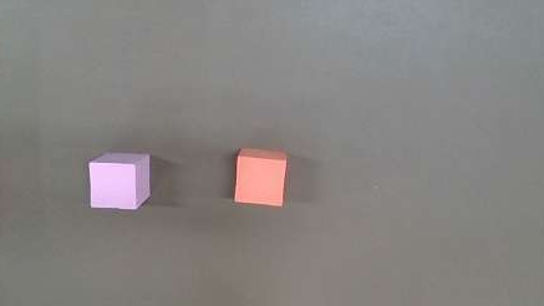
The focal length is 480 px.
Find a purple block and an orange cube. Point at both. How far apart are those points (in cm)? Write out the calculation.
Purple block: at (117, 176), depth ~ 60.8 cm
Orange cube: at (262, 167), depth ~ 60.5 cm
Difference across the image ~ 18.3 cm
Depth difference = 60.8 - 60.5 = 0.3 cm
Straight-line distance = sqrt(difference across the image**2 + depth difference**2) = sqrt(18.3**2 + 0.3**2) = 18.3 cm
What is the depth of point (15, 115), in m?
0.664
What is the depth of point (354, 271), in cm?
69.3
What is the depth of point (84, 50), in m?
0.642
